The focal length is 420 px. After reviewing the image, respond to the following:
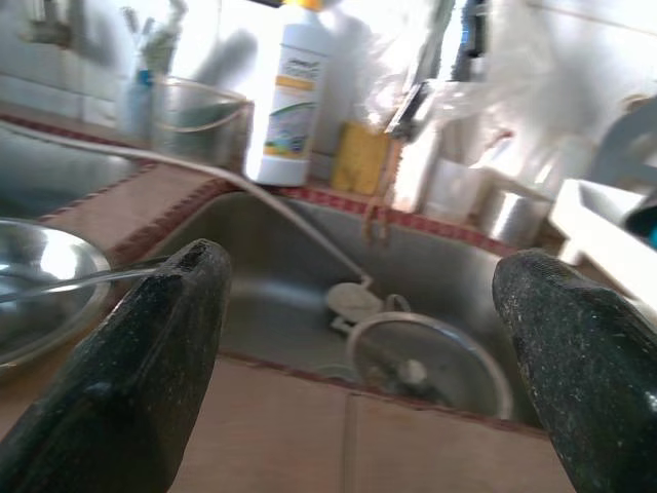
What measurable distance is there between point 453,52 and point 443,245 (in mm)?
254

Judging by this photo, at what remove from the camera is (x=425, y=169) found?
0.527 meters

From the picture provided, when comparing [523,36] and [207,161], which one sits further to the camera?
[207,161]

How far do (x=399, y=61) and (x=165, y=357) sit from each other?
0.478 m

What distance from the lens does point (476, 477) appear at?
19.5cm

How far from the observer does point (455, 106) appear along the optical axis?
411 millimetres

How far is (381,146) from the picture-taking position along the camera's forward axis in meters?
0.549

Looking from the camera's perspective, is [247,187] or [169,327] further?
[247,187]

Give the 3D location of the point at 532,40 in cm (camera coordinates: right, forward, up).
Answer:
(20.4, 41.4, 20.0)

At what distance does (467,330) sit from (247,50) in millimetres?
474

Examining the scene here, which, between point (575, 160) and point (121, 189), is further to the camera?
point (575, 160)

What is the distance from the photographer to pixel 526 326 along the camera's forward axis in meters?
0.087

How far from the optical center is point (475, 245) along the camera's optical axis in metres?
0.539

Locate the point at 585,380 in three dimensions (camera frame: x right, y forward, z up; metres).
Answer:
(0.042, 0.068, -0.023)

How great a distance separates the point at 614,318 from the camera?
0.066 metres

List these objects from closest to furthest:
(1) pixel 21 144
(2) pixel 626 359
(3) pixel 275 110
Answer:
1. (2) pixel 626 359
2. (3) pixel 275 110
3. (1) pixel 21 144

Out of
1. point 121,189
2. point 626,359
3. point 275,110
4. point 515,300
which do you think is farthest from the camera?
point 275,110

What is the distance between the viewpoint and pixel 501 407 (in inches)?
15.90

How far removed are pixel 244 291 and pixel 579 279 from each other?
509 millimetres

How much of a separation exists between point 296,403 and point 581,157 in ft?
1.599

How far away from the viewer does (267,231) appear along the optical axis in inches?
21.13

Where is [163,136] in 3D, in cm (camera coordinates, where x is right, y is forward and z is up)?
(-19.6, 48.7, 12.3)

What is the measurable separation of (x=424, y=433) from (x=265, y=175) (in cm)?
37.2
